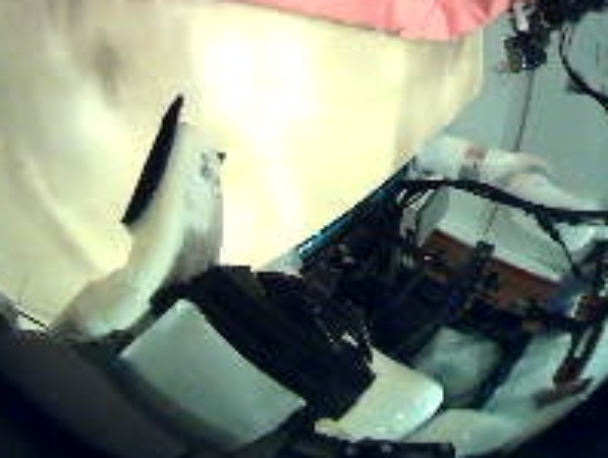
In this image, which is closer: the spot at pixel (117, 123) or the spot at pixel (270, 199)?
spot at pixel (117, 123)
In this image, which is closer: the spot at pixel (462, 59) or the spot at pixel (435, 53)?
spot at pixel (435, 53)
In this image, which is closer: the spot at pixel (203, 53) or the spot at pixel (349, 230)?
spot at pixel (203, 53)
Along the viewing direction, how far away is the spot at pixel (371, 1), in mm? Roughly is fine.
155
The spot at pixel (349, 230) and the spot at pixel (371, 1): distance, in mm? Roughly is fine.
431
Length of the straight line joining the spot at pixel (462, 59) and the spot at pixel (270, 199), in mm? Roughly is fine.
544
